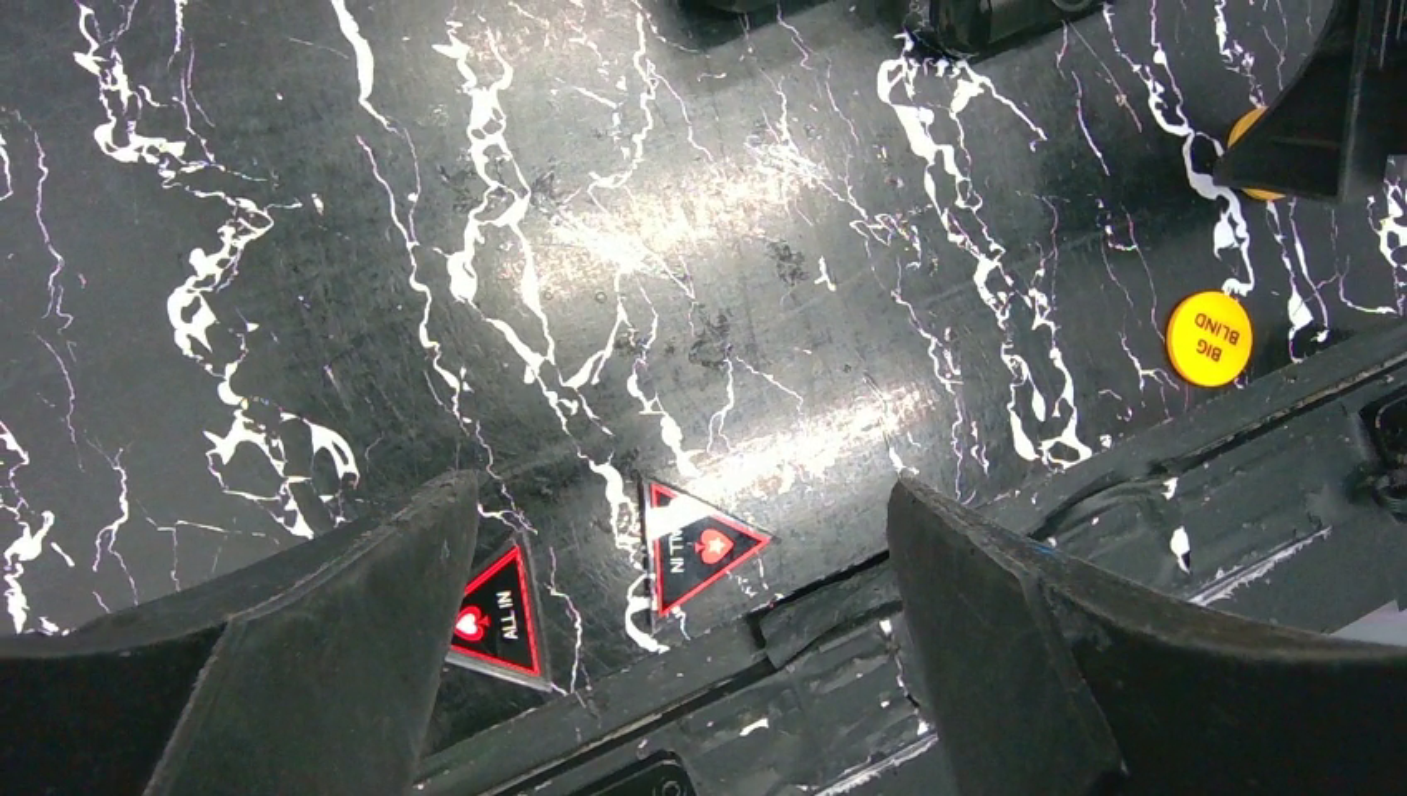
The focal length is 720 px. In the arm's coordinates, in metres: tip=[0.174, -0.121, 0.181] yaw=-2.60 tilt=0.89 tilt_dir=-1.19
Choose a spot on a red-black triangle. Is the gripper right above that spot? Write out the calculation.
Red-black triangle: at (701, 539)
Spot straight below the gripper: (609, 445)
Gap right in the picture ≈ 0.040 m
Gap up in the picture ≈ -0.043 m
Picture right, in the arm's axes = (cos(yaw), sin(yaw)) = (cos(-2.60), sin(-2.60)) = (-0.857, -0.516)
Picture up, in the arm's axes = (-sin(yaw), cos(yaw)) = (0.516, -0.857)
Move = gap right · picture right + gap up · picture up = 0.040 · (-0.857, -0.516) + (-0.043) · (0.516, -0.857) = (-0.056, 0.016) m
New position = tip + move = (0.174, -0.121) + (-0.056, 0.016) = (0.118, -0.105) m
Distance to move = √((-0.056)² + 0.016²) = 0.058 m
Lined up (within 0.02 m)? 0.058 ≥ 0.02, so no
